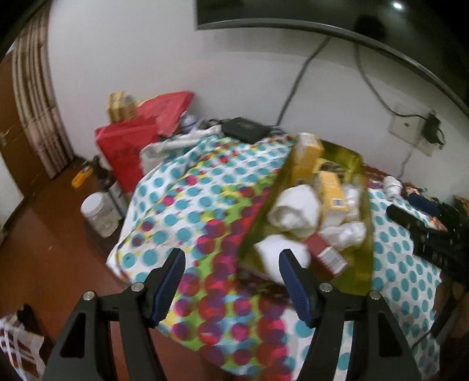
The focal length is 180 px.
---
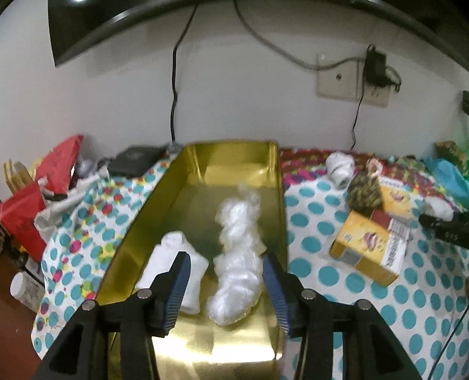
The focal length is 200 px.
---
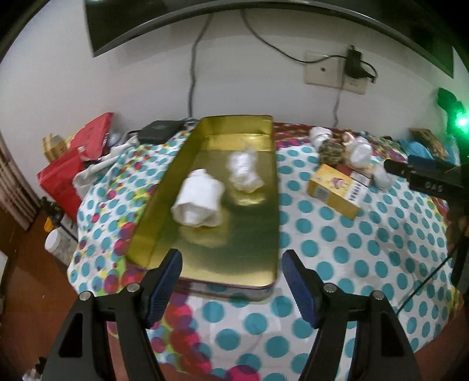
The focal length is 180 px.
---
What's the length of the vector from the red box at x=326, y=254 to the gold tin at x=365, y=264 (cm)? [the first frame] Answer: Approximately 5.6 centimeters
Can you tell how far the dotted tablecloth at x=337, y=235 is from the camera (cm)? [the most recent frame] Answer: Approximately 20.8 centimeters
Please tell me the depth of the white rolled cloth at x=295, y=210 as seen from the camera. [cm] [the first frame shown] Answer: Approximately 21.3 centimeters
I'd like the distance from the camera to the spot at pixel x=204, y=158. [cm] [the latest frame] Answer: Approximately 34.2 centimeters
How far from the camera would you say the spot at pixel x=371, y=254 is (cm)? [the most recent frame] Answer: Approximately 17.7 centimeters
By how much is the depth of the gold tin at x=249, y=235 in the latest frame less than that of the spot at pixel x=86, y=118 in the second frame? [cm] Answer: 16.7 centimeters
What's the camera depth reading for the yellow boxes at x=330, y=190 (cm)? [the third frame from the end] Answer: Approximately 22.9 centimeters
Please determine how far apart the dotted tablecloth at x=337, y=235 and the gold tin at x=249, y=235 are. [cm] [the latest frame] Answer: Approximately 11.8 centimeters
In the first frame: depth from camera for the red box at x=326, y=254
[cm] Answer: Approximately 18.2 centimeters
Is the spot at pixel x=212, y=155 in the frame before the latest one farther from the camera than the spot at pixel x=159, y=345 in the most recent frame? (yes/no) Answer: Yes
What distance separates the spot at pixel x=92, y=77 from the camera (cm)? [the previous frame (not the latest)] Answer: Approximately 32.0 centimeters
